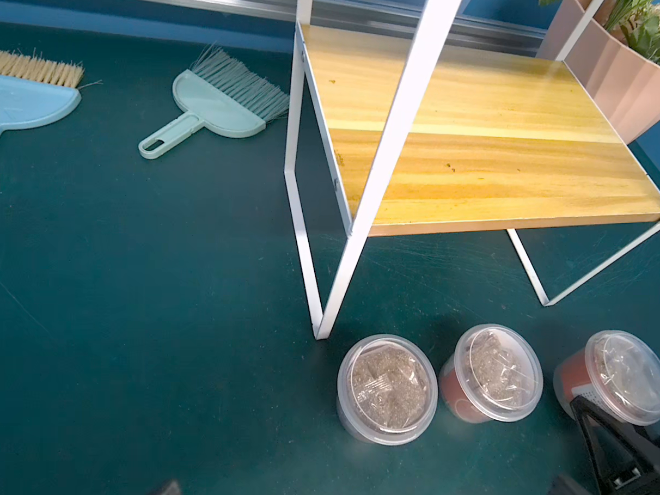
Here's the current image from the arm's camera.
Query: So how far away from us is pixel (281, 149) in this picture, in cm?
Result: 45.3
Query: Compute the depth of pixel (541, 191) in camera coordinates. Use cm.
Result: 26.1
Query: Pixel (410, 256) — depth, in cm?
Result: 40.4
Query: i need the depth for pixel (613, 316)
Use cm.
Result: 41.3
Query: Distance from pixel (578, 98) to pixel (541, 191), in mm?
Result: 154
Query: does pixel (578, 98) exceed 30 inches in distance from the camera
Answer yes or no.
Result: no
